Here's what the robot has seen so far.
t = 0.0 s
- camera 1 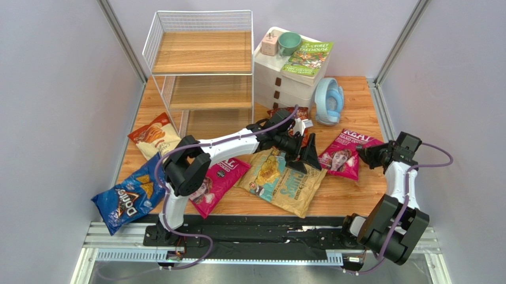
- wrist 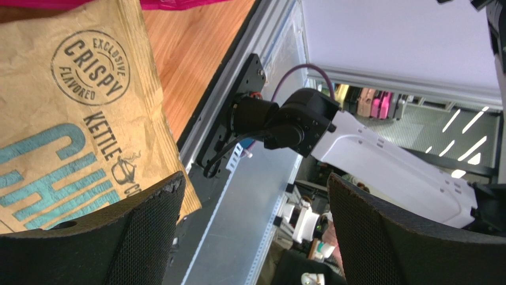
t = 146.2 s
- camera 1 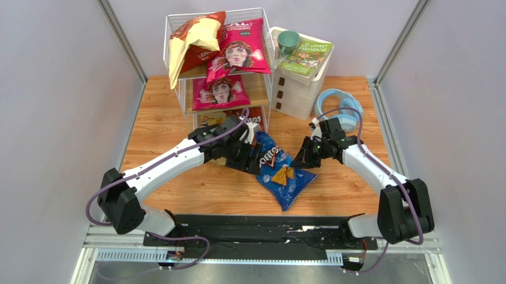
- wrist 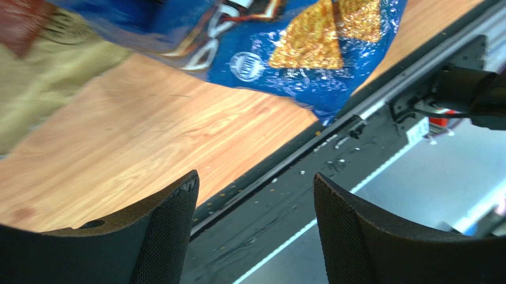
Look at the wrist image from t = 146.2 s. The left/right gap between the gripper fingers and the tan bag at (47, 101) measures 15 cm left.
